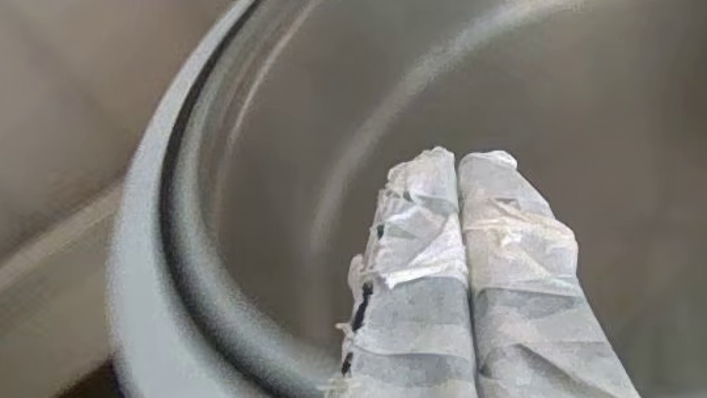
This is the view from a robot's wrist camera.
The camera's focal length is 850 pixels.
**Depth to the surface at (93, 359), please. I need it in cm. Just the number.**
44.7

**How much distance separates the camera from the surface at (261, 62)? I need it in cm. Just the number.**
37.1

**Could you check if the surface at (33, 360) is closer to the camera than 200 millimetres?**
no

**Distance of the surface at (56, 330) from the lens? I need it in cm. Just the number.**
46.6

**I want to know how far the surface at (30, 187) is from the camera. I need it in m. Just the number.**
0.492

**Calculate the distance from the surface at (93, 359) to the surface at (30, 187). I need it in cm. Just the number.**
11.1

